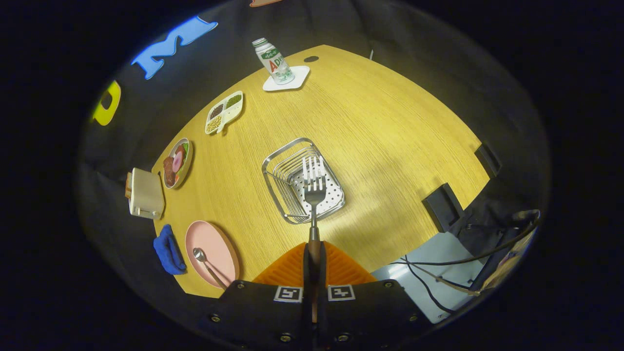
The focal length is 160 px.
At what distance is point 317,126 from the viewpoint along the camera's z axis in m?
0.317

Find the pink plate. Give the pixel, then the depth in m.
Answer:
[222, 241], 0.290 m

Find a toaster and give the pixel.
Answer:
(145, 194)

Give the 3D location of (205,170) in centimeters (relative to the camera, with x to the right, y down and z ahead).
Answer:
(-31.6, -3.8, 38.0)

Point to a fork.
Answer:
(314, 187)

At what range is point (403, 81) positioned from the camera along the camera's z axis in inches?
12.19

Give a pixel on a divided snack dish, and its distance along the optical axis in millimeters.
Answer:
(224,111), 423 millimeters

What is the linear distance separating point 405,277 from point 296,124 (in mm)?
959

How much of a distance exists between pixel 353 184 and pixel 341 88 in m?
0.293

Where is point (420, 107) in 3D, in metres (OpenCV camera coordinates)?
(0.240, -0.196, 0.270)

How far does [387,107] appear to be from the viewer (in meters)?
0.291

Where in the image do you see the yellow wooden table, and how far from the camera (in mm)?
[390,131], 270 mm

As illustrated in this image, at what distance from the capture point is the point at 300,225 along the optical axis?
10.37 inches

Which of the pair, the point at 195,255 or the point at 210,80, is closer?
the point at 195,255

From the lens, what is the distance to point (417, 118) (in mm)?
264

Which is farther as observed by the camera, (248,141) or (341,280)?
(248,141)

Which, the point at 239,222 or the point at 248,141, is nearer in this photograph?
the point at 239,222

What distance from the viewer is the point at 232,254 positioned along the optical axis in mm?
261

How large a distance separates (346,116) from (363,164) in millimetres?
131

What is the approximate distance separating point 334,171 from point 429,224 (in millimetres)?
193

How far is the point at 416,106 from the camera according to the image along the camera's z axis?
27.4cm

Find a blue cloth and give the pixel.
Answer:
[167, 248]

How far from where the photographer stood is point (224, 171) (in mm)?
354
